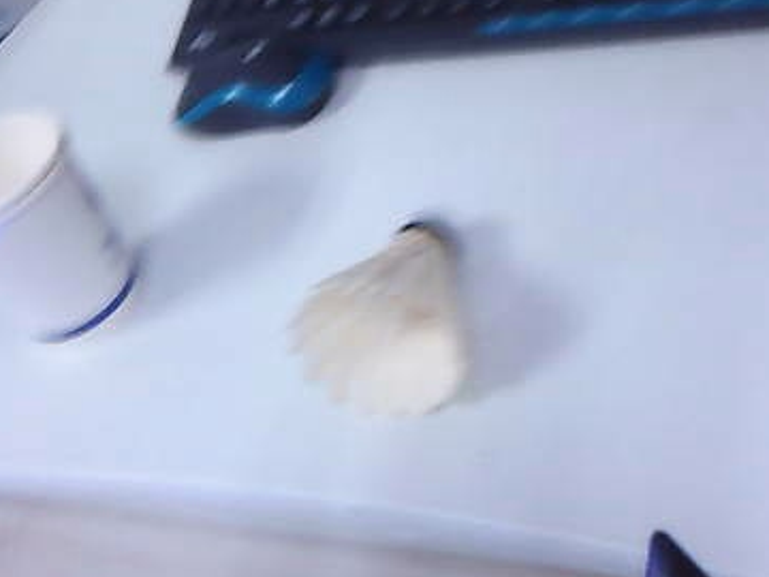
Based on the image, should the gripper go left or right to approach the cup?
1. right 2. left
2
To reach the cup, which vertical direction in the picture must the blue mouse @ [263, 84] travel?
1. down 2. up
1
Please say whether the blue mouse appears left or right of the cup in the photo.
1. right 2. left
1
